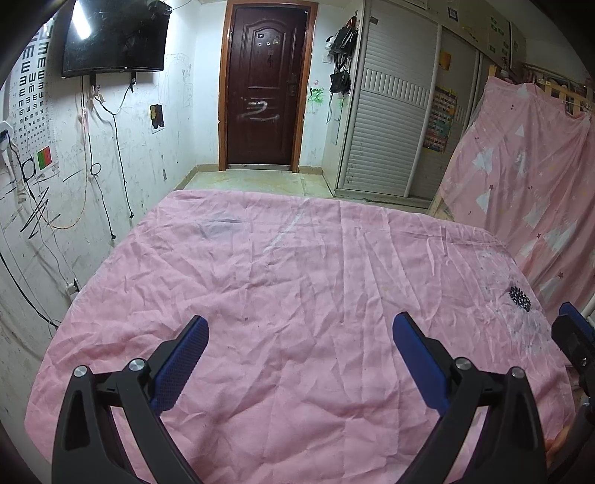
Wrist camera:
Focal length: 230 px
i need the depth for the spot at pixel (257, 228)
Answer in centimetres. About 24.9 cm
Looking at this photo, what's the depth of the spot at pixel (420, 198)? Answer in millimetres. About 2157 mm
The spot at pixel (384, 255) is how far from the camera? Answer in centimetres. About 23.7 cm
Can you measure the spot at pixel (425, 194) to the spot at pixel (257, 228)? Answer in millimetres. About 2447 mm
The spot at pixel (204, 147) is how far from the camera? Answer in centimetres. About 218.7 cm
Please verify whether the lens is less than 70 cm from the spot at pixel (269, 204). Yes
